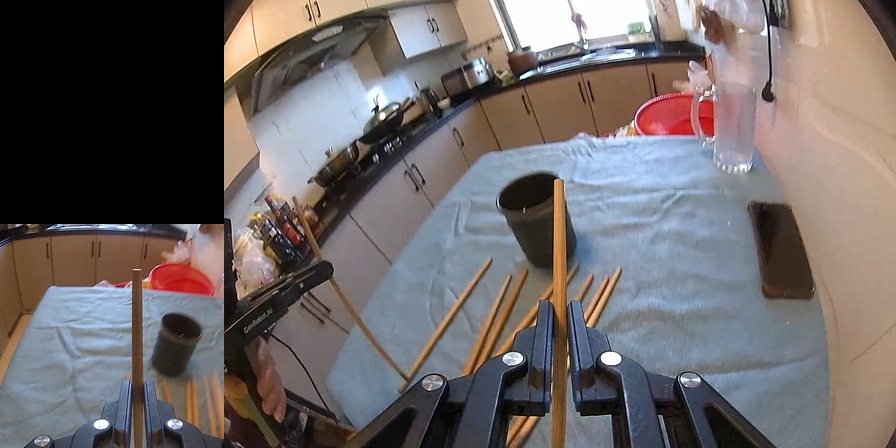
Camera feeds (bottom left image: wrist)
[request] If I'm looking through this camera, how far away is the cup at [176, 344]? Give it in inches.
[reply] The camera is 12.8 in from the cup at [176, 344].
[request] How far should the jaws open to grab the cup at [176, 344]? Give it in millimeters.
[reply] Maybe 70 mm.
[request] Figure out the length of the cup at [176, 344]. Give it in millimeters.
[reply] About 125 mm, I think.
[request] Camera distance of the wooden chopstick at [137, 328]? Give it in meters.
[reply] 0.108 m from the camera.
